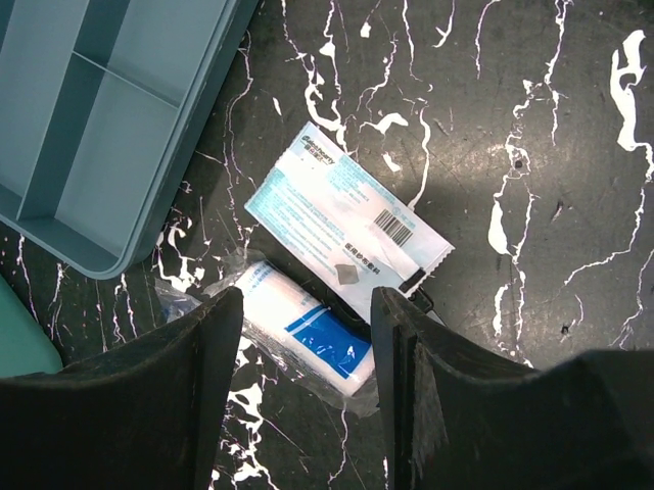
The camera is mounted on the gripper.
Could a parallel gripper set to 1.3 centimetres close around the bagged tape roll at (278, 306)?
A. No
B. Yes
A. No
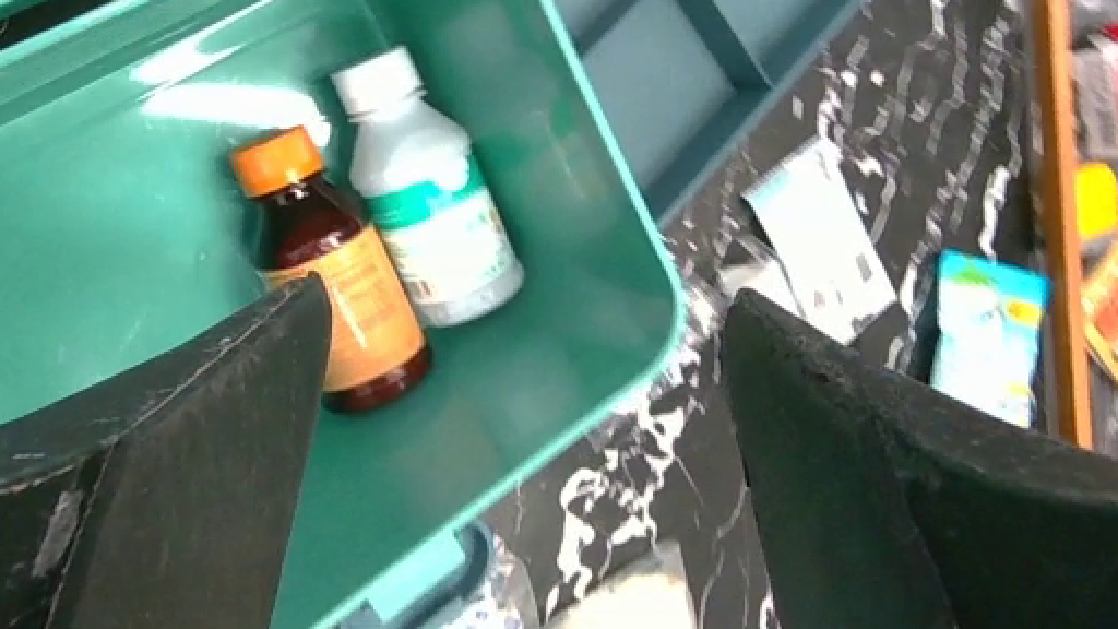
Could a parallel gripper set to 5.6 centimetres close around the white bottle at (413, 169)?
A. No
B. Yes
B. Yes
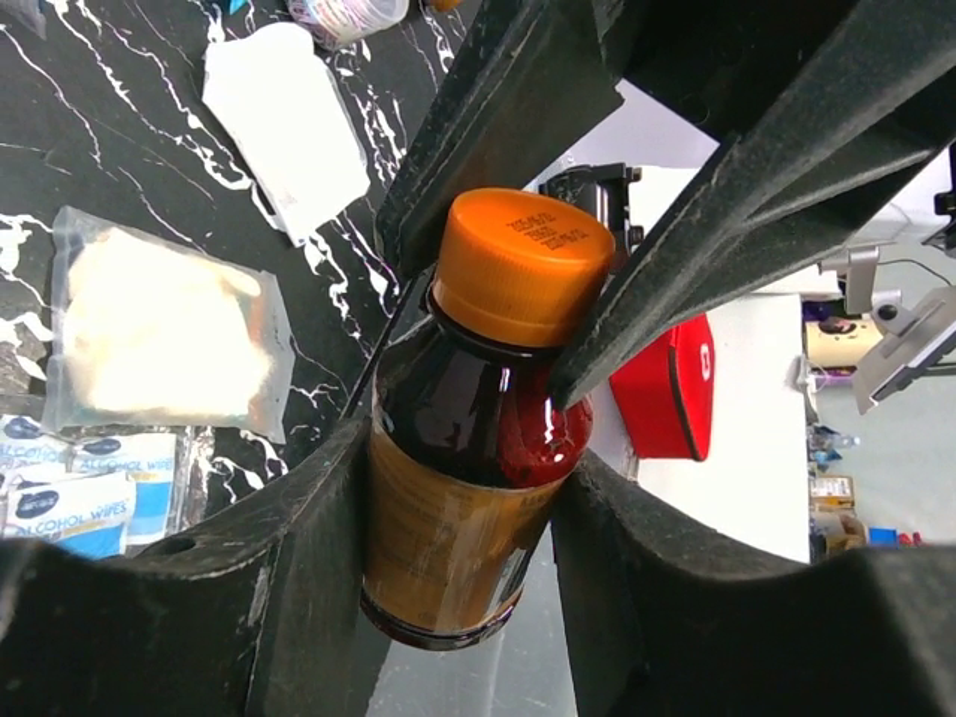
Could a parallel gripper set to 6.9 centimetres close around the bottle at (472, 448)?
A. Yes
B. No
A. Yes
